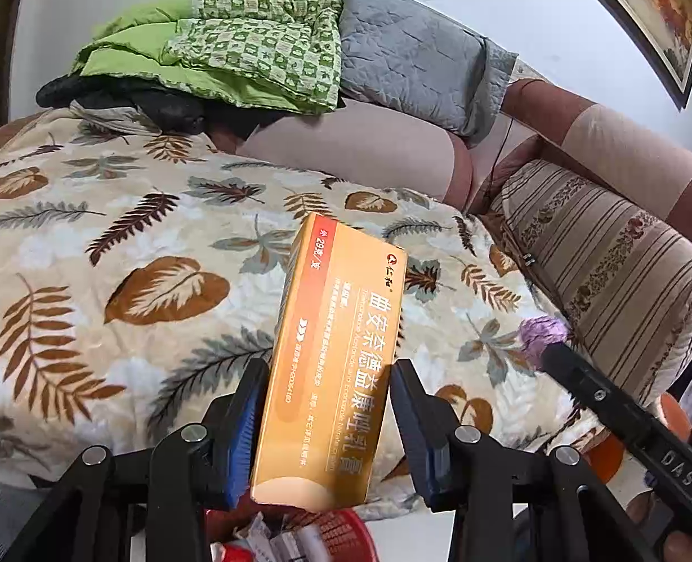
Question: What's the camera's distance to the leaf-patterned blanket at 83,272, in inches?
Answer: Roughly 12.7 inches from the viewpoint.

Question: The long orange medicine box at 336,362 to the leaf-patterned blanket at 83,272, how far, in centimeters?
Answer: roughly 37.4 centimeters

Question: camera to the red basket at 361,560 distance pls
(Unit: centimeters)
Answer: Looks like 30.4 centimeters.

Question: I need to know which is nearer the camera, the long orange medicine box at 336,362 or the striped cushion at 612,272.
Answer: The long orange medicine box, by the look of it.

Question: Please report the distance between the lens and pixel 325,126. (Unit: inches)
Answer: Pixel 325,126 sits about 33.0 inches away.

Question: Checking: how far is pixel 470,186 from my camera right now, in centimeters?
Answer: Roughly 103.7 centimeters.

